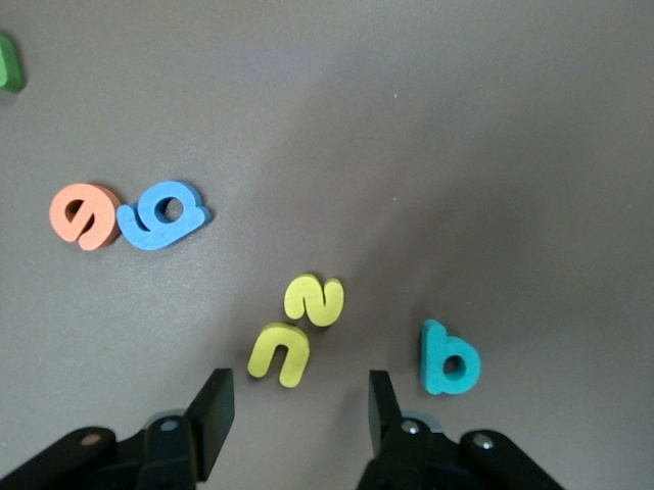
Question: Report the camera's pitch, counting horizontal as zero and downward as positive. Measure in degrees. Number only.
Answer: 85

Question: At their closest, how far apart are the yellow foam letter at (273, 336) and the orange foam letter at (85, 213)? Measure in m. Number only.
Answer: 0.072

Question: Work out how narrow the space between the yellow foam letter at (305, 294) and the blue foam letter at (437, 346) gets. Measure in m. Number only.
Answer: 0.036

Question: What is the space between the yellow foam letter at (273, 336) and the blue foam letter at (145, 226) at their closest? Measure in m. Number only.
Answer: 0.050

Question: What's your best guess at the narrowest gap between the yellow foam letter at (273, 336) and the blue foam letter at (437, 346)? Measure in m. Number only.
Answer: 0.049

